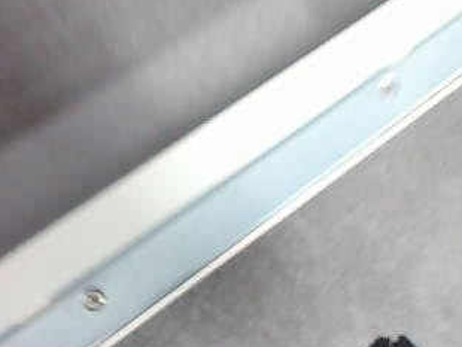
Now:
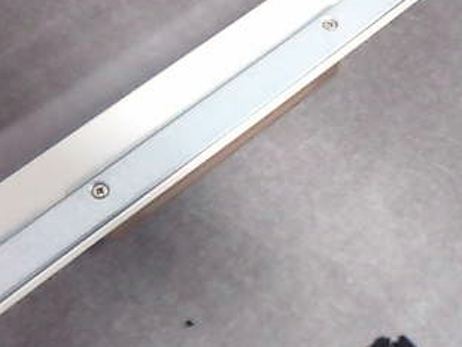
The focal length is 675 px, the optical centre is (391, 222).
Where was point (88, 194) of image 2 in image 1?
[79, 304]
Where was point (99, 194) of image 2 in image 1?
[92, 304]
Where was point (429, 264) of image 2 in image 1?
out of view
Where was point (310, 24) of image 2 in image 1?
[365, 87]
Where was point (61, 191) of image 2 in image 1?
[44, 301]
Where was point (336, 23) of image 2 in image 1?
[396, 87]
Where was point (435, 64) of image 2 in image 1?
out of view
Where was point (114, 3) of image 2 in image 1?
[120, 35]
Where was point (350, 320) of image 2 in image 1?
out of view
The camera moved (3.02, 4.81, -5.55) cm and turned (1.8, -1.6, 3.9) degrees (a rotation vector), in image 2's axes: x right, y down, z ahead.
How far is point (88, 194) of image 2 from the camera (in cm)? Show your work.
Match in image 1: (79, 304)
Lens distortion: small
Without the rotation = (79, 304) rotated by (-1.8, 1.6, -3.9) degrees = (107, 345)
Shift in y = 345 - 194 = 151 px
Pixels from centre = 345 - 222 = 123 px
Depth = (focal length * move down - pixels from centre * move ahead) / shift = (675 * 4.81 - 123 * (-5.55)) / 151 = (3246.75 - (-682.65)) / 151 = 3929.4 / 151 = 26.0 cm
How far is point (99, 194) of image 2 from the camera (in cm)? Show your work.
Match in image 1: (92, 304)
Lens distortion: small
Without the rotation = (92, 304) rotated by (-1.8, 1.6, -3.9) degrees = (120, 344)
Shift in y = 344 - 194 = 150 px
Pixels from centre = 344 - 222 = 122 px
Depth = (focal length * move down - pixels from centre * move ahead) / shift = (675 * 4.81 - 122 * (-5.55)) / 150 = (3246.75 - (-677.1)) / 150 = 3923.85 / 150 = 26.2 cm
